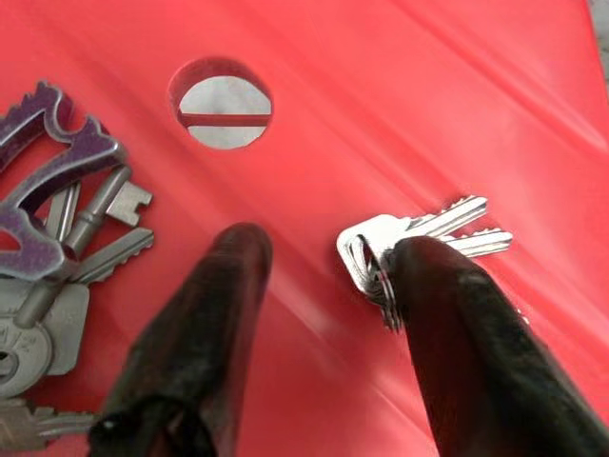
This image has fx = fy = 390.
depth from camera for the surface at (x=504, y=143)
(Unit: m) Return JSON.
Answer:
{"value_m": 0.126}
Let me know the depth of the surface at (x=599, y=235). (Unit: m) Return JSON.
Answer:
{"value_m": 0.118}
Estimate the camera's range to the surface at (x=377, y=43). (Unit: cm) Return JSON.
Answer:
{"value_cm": 13.1}
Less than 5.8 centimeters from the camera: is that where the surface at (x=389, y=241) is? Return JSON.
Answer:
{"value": false}
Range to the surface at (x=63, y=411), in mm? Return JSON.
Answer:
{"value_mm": 98}
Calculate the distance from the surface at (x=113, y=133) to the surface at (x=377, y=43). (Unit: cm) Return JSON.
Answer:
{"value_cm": 9.3}
